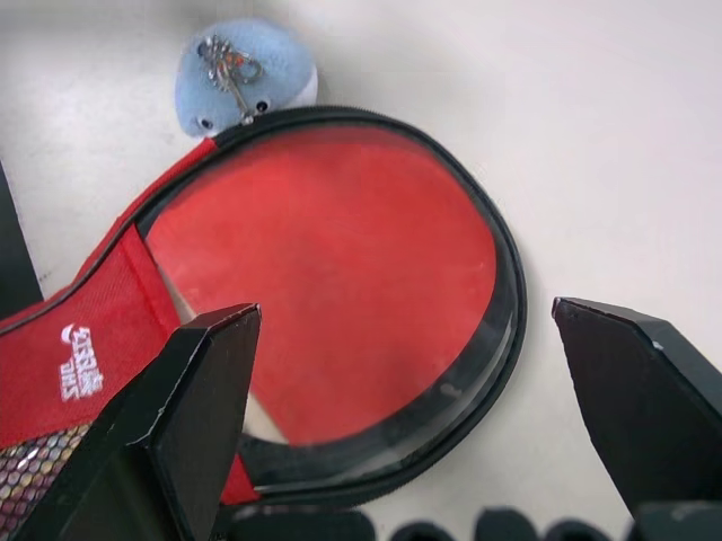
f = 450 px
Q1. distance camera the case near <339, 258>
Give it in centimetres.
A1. 22.3

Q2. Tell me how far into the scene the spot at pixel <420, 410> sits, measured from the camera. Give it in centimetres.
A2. 19.4

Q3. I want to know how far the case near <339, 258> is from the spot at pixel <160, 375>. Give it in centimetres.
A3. 16.0

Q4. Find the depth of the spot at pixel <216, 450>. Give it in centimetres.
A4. 7.5

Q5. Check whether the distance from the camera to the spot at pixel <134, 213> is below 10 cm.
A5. no

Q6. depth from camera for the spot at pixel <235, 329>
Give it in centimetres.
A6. 8.6

